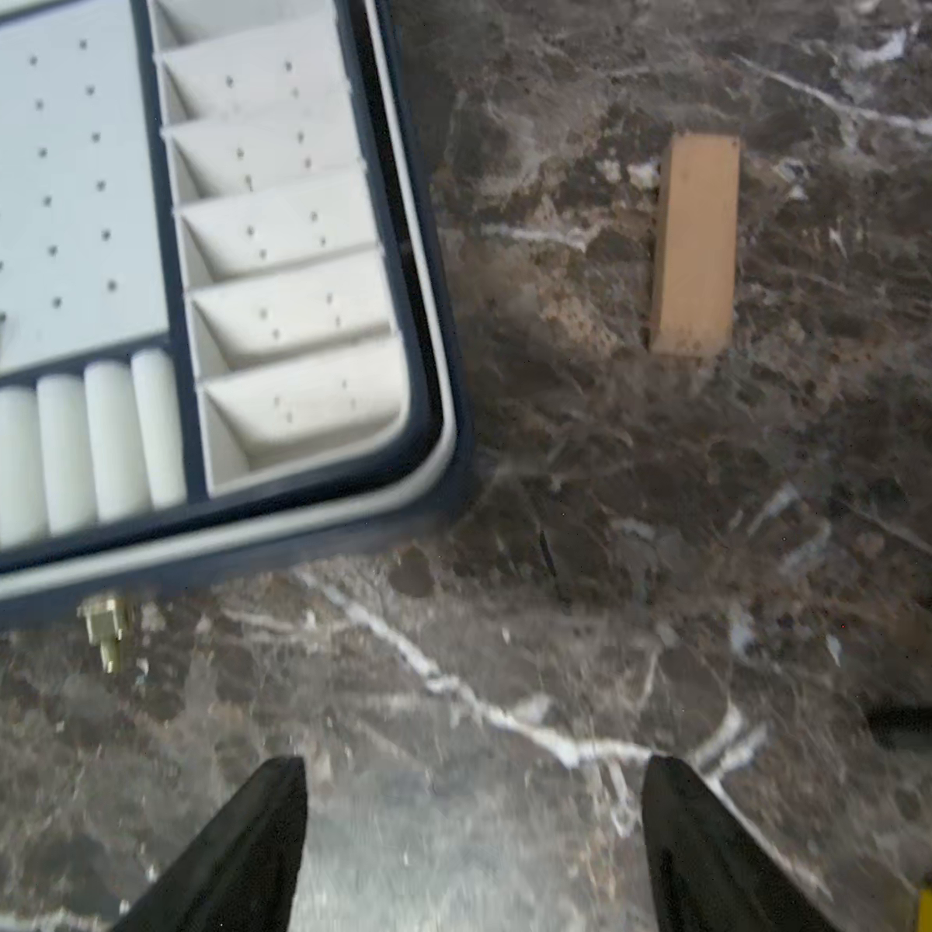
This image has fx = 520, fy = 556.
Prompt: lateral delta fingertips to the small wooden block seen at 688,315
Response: The horizontal offset in the image from the tool tip to the small wooden block seen at 688,315 is 3.0 inches to the right.

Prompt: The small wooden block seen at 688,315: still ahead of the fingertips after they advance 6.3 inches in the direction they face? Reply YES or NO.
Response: NO.

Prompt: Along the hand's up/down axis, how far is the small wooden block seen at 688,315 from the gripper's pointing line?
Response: Seen from the wrist camera, the small wooden block seen at 688,315 sits off the gripper axis vertically, at 2.1 inches up.

